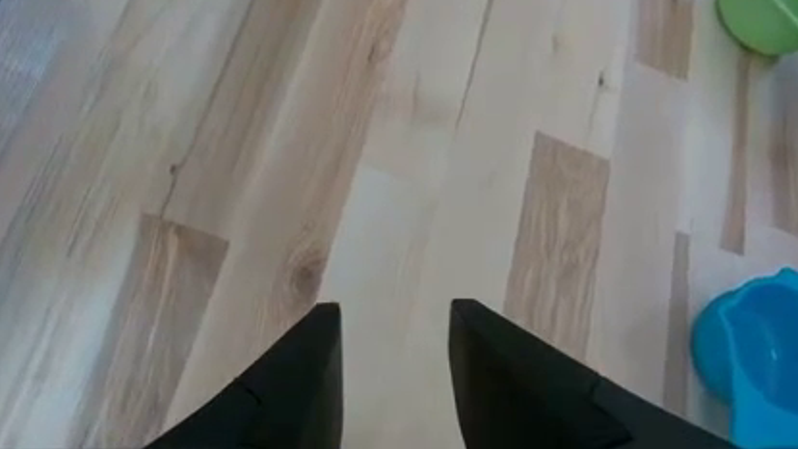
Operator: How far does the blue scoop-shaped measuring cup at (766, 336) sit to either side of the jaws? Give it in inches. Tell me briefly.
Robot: Something like 8.4 in right.
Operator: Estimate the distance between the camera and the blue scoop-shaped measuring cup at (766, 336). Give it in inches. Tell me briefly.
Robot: It's 12.7 in away.
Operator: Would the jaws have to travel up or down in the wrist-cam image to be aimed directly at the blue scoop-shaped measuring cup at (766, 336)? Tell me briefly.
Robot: Down, in its own frame.
